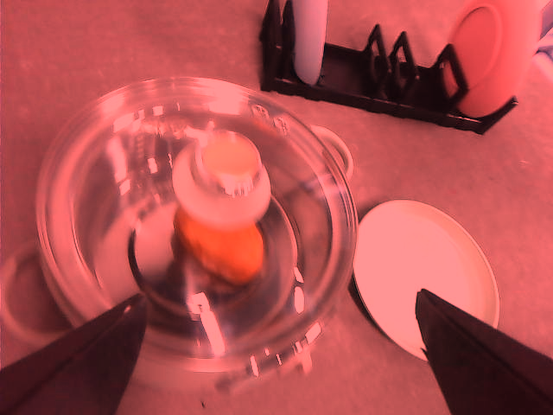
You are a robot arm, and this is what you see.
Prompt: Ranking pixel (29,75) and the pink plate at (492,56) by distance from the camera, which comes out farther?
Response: The pink plate at (492,56).

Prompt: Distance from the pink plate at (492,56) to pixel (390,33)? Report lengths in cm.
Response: 25.3 cm.

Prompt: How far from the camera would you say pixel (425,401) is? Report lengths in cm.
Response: 43.8 cm.

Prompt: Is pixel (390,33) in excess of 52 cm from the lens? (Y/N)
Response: Y.

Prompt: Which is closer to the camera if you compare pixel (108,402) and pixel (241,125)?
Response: Pixel (108,402).

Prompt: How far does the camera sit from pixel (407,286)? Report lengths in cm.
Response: 50.1 cm.

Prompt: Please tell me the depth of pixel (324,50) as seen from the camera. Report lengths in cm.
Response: 66.3 cm.

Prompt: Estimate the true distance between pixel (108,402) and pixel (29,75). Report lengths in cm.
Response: 51.0 cm.

